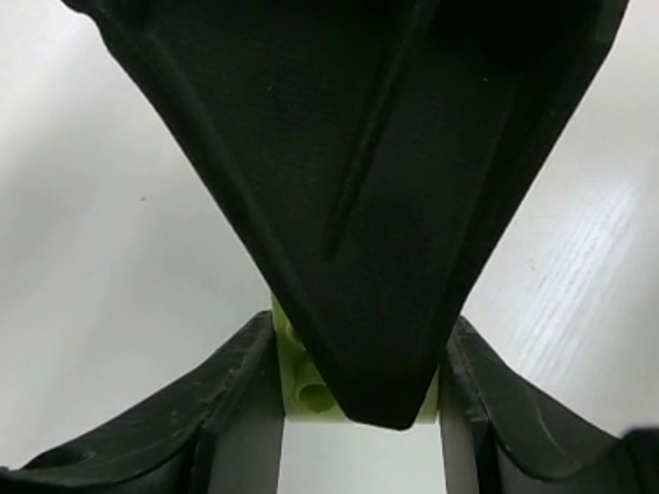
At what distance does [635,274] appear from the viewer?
0.378 meters

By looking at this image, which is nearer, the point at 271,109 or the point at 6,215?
the point at 271,109

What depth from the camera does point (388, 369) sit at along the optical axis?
116 mm

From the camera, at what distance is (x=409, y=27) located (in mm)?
87

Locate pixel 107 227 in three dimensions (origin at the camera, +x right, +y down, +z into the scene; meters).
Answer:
(-0.111, -0.010, 0.357)

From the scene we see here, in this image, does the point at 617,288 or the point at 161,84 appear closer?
the point at 161,84

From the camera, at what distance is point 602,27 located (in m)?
0.085

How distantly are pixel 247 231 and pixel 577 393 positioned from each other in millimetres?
313

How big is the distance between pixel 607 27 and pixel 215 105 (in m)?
0.054

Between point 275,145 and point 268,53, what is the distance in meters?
0.013

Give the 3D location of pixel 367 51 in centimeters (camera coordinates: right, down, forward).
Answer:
(0.6, -2.8, 9.6)

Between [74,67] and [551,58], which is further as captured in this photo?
[74,67]

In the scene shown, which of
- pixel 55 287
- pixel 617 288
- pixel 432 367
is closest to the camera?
pixel 432 367

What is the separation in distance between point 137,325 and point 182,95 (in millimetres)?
276

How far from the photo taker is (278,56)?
9.5 cm

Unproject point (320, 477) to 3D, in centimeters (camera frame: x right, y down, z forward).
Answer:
(-0.4, 11.8, 35.1)

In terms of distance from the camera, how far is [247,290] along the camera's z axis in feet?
1.176

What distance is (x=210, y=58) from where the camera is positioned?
9.5cm

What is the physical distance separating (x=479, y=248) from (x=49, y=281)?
0.294 meters

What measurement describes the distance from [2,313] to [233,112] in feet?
0.964

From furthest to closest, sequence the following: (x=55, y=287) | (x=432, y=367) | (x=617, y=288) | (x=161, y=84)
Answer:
(x=617, y=288) → (x=55, y=287) → (x=432, y=367) → (x=161, y=84)

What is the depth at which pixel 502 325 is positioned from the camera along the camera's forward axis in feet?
1.206

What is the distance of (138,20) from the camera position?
0.294ft
